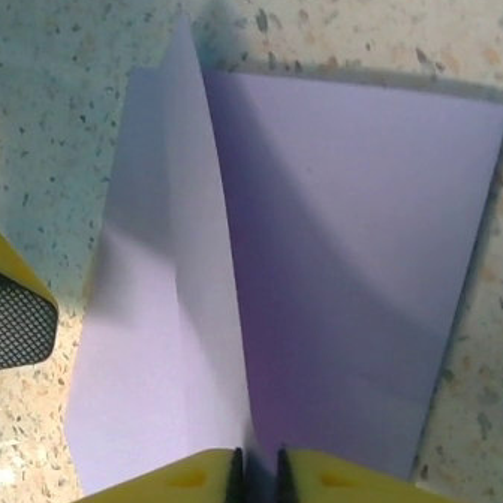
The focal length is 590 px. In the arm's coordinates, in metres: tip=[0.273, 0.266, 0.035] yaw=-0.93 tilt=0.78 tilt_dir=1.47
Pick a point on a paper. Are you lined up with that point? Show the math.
Paper: at (355, 240)
Going straight down, the gripper lands at: (260, 478)
Gap right in the picture: about 0.003 m
Gap up in the picture: about 0.040 m
Picture right, in the arm's axes = (cos(yaw), sin(yaw)) = (cos(-0.93), sin(-0.93)) = (0.598, -0.802)
Picture up, in the arm's axes = (-sin(yaw), cos(yaw)) = (0.802, 0.598)
Move = gap right * picture right + gap up * picture up = 0.003 * (0.598, -0.802) + 0.040 * (0.802, 0.598) = (0.034, 0.022) m
Target = tip + move = (0.273, 0.266) + (0.034, 0.022) = (0.307, 0.288) m
Length of the move = sqrt(0.034^2 + 0.022^2) = 0.040 m
Lined up (within 0.02 m)? 0.040 >= 0.02, so no
